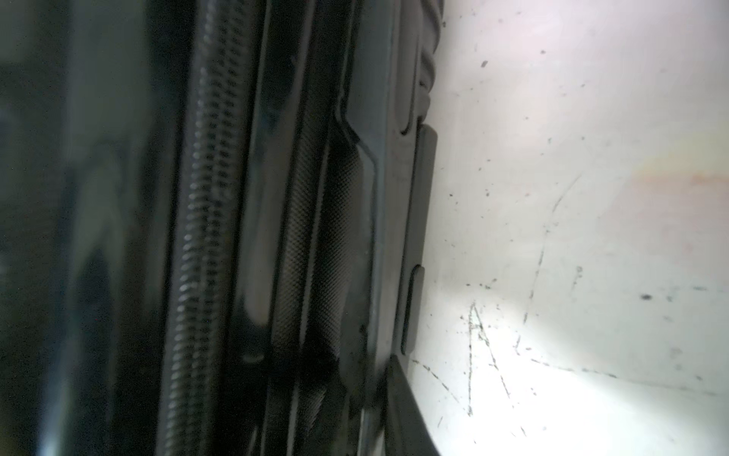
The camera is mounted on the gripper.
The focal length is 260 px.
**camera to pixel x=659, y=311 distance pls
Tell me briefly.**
Relative to the camera, pixel x=659, y=311 sits at a depth of 3.4 inches.

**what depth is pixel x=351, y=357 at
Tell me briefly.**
In this image, the depth of pixel x=351, y=357 is roughly 3.0 inches.

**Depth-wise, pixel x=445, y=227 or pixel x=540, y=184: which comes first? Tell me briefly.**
Of pixel x=445, y=227 and pixel x=540, y=184, the one in front from the camera's view is pixel x=540, y=184.

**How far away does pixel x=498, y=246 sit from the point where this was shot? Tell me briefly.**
Pixel x=498, y=246 lies at roughly 4.6 inches from the camera.

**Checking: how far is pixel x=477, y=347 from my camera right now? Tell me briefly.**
From the viewpoint of this photo, pixel x=477, y=347 is 4.8 inches away.

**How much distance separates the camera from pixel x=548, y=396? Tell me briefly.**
From the lens, pixel x=548, y=396 is about 4.0 inches away.

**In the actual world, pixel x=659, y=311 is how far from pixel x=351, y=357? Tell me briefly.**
distance from pixel x=659, y=311 to pixel x=351, y=357 is roughly 4.1 inches

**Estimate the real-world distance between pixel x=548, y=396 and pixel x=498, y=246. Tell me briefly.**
From pixel x=548, y=396 to pixel x=498, y=246 it is 2.3 inches.

